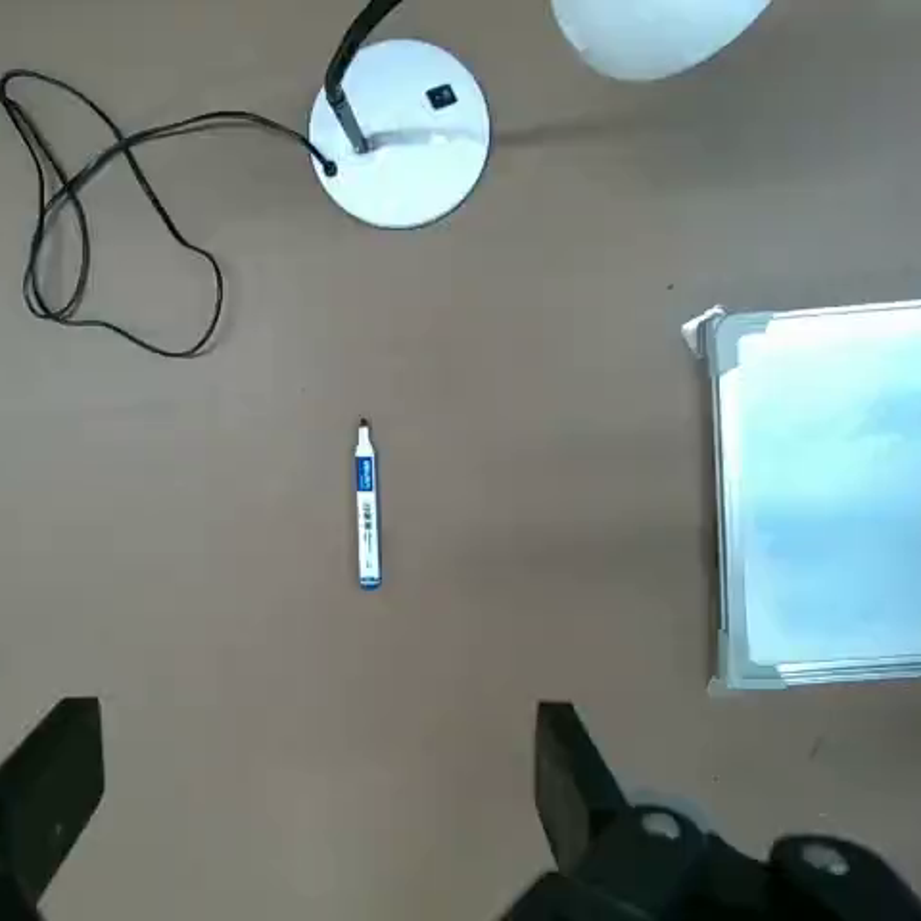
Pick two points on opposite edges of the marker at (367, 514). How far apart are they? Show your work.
Actual size ≈ 13.7 cm
Edge pixels: (363, 419), (371, 589)
Size in the image = √((371 − 363)² + (589 − 419)²) = 170 px
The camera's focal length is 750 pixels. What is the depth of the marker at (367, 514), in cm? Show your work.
Distance = focal length × actual size / size in the image = 750 × 13.7 / 170 = 60.4 cm
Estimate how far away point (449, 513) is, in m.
0.603
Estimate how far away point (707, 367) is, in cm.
58.2
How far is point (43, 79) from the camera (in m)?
0.595
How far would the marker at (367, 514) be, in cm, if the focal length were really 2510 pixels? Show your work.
Distance = focal length × actual size / size in the image = 2510 × 13.7 / 170 = 202.3 cm
